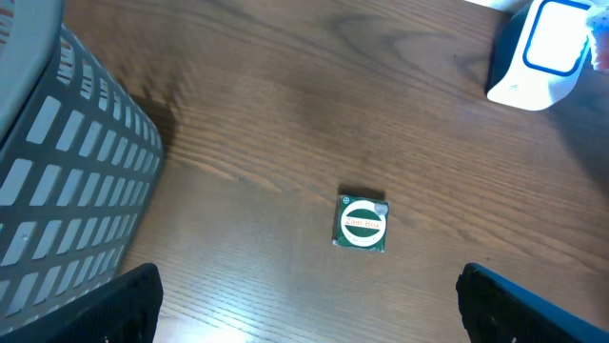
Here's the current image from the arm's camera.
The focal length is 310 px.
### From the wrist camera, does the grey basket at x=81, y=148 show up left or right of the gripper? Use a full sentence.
The lateral correction needed for the grey basket at x=81, y=148 is to the left.

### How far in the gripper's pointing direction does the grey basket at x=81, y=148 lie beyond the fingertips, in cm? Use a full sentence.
Along the tool axis, the grey basket at x=81, y=148 sits beyond the tool tip by 12.1 centimetres.

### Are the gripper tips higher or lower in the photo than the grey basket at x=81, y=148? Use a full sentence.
In the photo, the gripper tips appear lower than the grey basket at x=81, y=148.

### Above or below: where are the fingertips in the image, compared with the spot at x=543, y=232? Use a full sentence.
In the image, the fingertips are below the spot at x=543, y=232.

